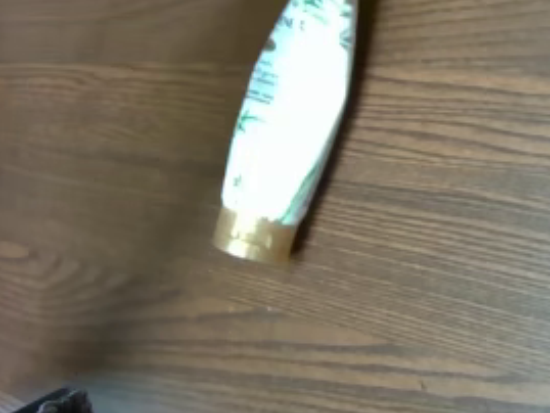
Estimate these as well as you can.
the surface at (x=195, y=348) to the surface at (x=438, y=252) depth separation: 11.3 centimeters
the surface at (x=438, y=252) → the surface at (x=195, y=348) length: 19.7 centimeters
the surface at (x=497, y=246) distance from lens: 34.6 centimeters
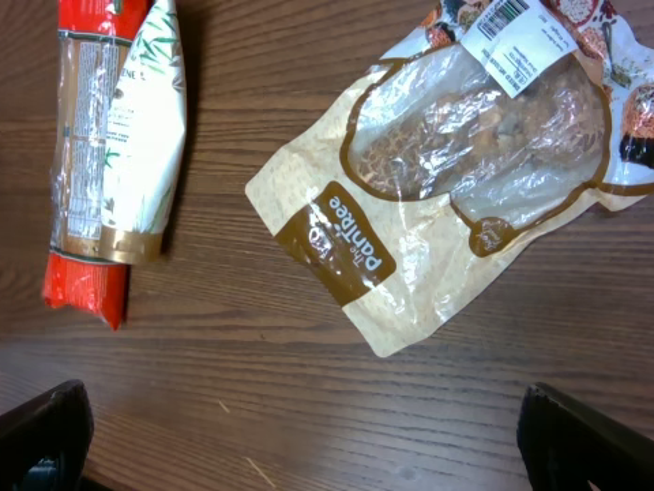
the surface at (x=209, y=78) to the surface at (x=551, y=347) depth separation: 7.9 centimeters
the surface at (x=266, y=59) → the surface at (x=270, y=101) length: 3.1 centimeters
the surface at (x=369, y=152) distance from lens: 27.0 centimeters
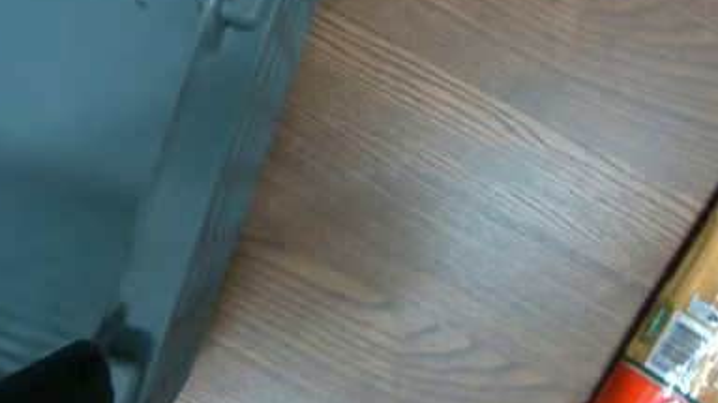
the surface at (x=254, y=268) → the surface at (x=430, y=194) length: 13.4 centimeters
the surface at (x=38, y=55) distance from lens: 42.9 centimeters
